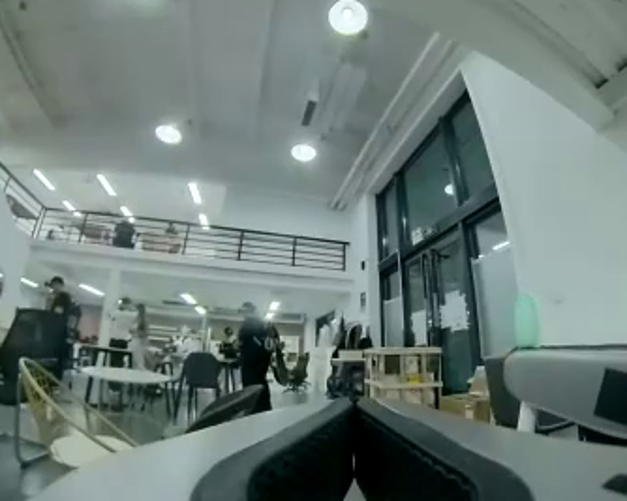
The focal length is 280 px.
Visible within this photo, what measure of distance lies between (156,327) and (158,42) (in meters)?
5.60

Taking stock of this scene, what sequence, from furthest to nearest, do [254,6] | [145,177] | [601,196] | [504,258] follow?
1. [145,177]
2. [254,6]
3. [504,258]
4. [601,196]

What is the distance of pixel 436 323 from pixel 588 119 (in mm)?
3047

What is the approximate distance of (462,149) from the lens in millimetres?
3637

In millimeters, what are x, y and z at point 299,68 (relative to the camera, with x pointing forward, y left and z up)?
(4486, 311, 3168)

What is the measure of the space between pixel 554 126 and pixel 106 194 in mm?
8664

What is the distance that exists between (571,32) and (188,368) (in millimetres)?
4379

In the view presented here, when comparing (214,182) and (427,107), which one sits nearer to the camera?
(427,107)

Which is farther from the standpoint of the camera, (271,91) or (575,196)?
(271,91)

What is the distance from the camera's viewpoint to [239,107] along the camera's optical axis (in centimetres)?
533.8

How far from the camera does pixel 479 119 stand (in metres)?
2.77

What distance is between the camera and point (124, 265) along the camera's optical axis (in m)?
5.33

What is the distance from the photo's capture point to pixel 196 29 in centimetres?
384.0

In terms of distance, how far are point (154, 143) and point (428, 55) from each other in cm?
595.6

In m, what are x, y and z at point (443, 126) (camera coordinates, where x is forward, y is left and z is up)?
(3.946, -2.001, 1.977)

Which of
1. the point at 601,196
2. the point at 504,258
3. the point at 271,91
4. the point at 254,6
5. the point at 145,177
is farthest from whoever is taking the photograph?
the point at 145,177

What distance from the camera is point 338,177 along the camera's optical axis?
22.585ft

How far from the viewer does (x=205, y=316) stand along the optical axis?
6185mm

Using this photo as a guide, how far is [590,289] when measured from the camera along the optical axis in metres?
1.47

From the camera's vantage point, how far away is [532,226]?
2035 mm

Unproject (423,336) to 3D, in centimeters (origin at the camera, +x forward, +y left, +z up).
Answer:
(397.5, -165.2, -132.5)

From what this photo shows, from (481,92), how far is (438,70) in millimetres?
1037

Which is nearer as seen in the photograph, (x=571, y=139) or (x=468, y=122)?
(x=571, y=139)
